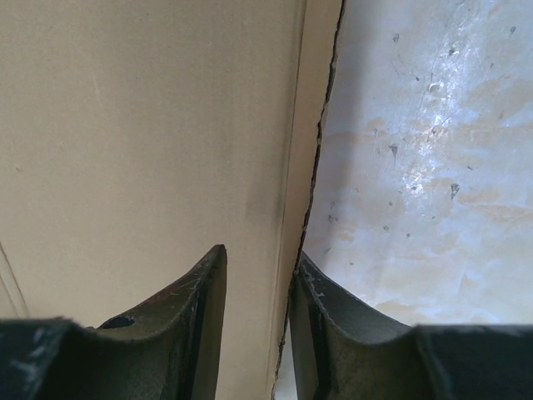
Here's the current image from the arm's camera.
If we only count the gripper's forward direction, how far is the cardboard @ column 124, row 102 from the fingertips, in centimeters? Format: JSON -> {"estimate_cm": 5.5}
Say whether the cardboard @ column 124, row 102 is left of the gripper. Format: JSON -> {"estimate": true}
